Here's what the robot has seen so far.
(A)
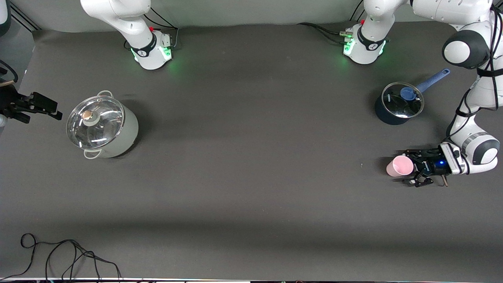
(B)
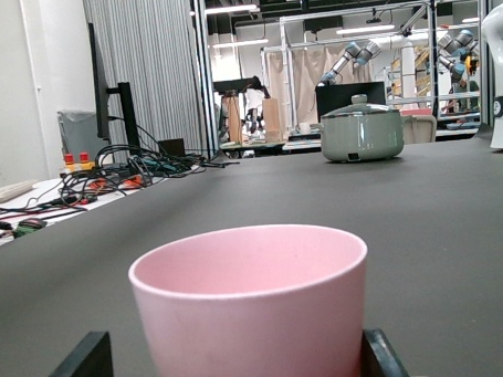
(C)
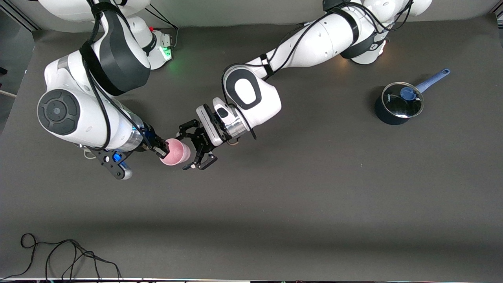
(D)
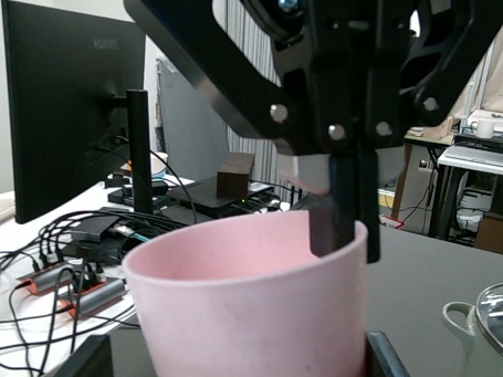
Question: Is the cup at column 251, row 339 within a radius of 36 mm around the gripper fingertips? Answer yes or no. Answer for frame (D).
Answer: no

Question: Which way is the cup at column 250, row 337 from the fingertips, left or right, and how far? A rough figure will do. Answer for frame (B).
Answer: right: 6 mm

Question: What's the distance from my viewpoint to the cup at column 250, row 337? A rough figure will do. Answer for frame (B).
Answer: 113 mm

